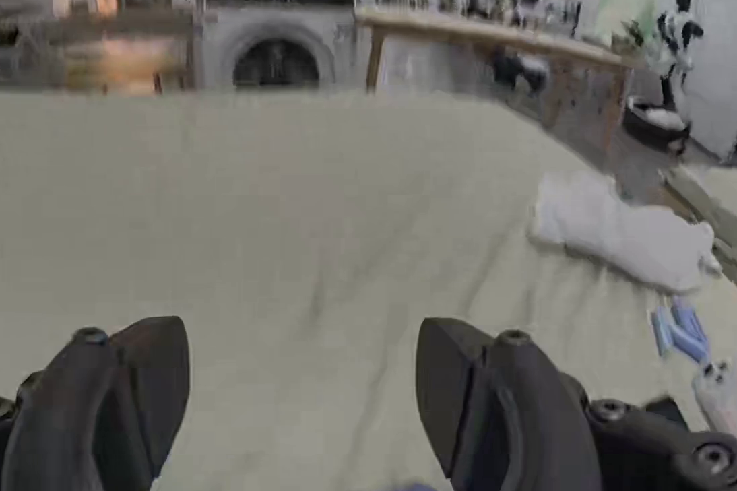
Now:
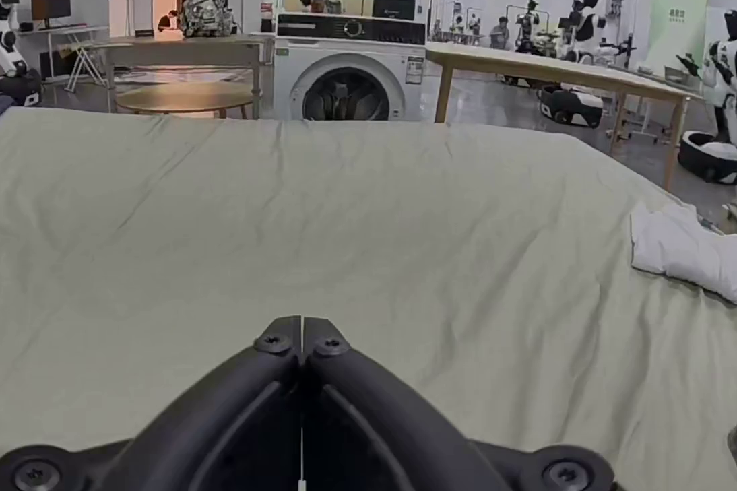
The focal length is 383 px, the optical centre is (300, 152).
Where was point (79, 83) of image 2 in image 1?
[22, 57]
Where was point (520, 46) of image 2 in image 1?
[467, 9]
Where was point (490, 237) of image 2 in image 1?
[380, 209]
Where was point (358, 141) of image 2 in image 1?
[271, 112]
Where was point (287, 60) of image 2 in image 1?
[216, 30]
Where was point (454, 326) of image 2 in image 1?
[325, 296]
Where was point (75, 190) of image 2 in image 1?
[2, 176]
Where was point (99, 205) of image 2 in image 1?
[23, 189]
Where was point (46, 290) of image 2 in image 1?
out of view
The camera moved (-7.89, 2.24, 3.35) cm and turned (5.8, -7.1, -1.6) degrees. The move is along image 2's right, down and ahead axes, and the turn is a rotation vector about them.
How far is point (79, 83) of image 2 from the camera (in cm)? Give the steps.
Match in image 1: (22, 57)
Lens distortion: too large to triangulate
Depth ≈ 447.0 cm
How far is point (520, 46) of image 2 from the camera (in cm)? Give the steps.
Match in image 1: (467, 9)
Lens distortion: too large to triangulate
Depth ≈ 587.2 cm
